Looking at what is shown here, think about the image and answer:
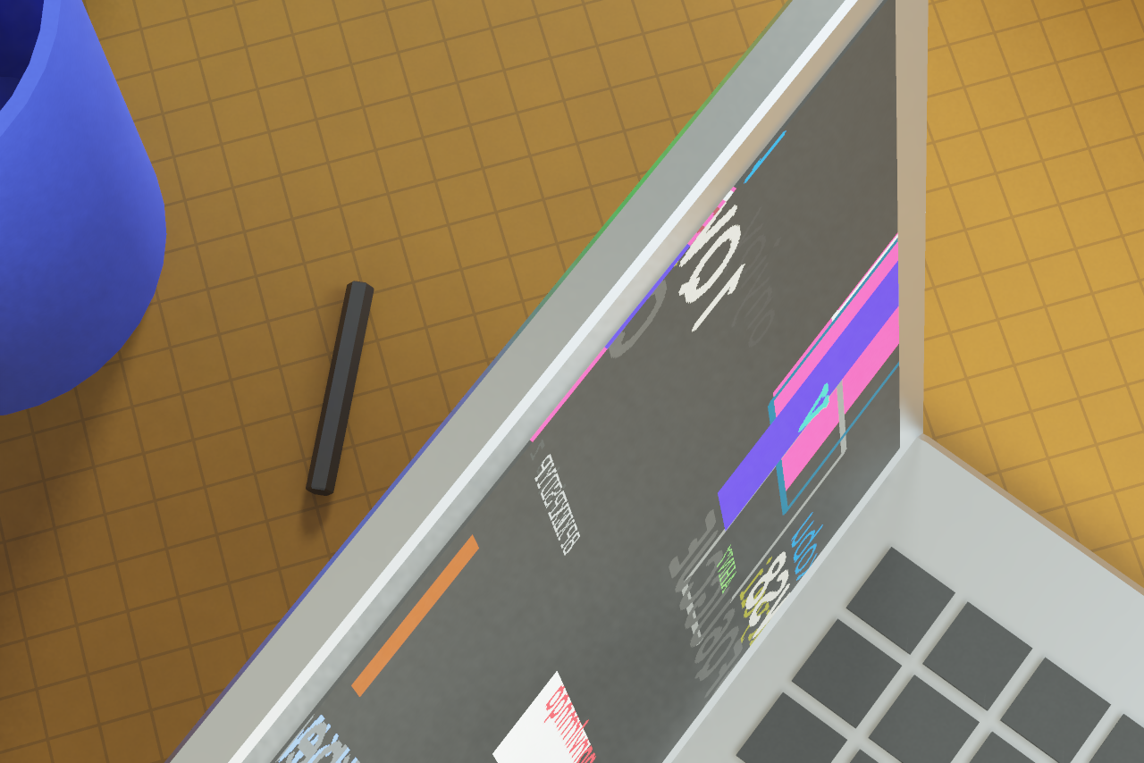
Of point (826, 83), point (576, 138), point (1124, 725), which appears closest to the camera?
point (826, 83)

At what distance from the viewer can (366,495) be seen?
0.521 metres

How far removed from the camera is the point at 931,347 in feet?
1.741

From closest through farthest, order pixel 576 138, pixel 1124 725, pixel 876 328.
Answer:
pixel 876 328 < pixel 1124 725 < pixel 576 138

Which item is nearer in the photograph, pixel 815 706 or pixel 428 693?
pixel 428 693

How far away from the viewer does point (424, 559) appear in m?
0.317

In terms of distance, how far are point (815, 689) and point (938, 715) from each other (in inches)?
0.99

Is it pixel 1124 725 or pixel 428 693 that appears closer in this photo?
pixel 428 693

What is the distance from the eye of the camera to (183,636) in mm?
512

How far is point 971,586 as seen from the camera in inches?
19.76

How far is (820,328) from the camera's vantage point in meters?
0.407

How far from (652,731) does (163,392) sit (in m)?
0.138

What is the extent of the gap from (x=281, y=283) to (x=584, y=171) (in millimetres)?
71

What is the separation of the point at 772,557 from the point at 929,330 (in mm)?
90

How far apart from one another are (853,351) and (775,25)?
10.9cm

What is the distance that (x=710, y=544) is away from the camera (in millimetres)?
424

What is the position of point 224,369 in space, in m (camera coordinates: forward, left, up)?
(0.530, 0.075, 0.003)

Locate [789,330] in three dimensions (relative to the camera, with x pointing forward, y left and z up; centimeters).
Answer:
(39.3, -3.5, 0.8)

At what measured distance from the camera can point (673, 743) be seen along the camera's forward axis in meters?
0.481

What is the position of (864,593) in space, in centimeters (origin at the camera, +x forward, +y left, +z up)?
(50.0, -6.0, -4.3)

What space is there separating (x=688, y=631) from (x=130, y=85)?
196 mm

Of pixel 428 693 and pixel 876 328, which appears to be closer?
pixel 428 693

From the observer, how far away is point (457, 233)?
540mm
